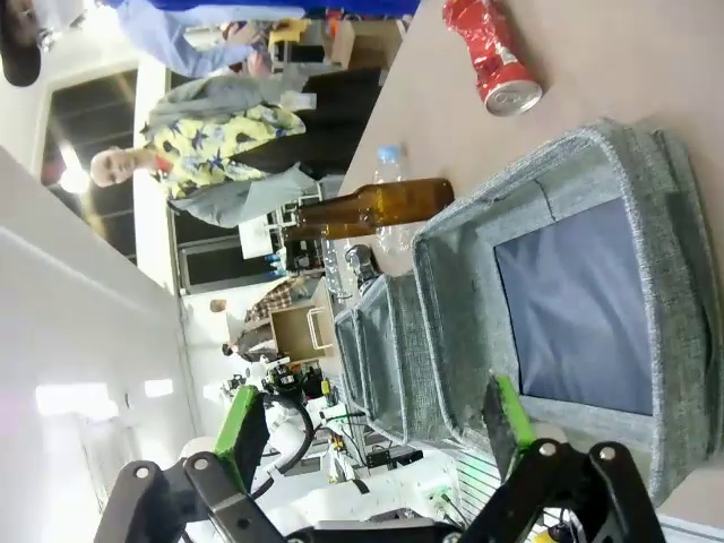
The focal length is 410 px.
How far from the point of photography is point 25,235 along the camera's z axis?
1983 mm

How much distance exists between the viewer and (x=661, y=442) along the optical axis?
154mm

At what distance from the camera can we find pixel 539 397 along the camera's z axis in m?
0.377

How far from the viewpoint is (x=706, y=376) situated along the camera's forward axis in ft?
0.553

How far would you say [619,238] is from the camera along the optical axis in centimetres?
25.0

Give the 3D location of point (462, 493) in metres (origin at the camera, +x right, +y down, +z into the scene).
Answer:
(0.255, 0.553, 0.940)

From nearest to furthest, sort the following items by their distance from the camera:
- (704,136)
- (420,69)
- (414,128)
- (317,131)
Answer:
(704,136) < (420,69) < (414,128) < (317,131)

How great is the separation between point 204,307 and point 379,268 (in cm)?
527.7

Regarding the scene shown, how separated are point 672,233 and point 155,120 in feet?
5.404

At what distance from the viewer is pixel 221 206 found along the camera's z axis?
1532mm

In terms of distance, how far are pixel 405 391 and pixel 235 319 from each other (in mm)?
5298

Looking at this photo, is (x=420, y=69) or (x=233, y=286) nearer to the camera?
(x=420, y=69)

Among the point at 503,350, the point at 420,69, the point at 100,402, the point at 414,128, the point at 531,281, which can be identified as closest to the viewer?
the point at 531,281

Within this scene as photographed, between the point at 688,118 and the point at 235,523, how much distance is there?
28.7 cm

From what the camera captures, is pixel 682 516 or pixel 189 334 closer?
pixel 682 516

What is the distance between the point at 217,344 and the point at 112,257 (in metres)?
2.240

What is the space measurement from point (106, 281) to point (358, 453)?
2671 millimetres

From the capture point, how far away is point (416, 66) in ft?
1.679

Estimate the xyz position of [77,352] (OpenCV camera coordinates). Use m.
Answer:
(-2.040, 0.527, 2.422)

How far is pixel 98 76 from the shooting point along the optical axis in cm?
361.9

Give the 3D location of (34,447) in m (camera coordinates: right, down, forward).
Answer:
(-1.757, 0.903, 1.565)

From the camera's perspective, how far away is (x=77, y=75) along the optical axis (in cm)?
349.4

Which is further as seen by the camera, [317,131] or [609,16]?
[317,131]
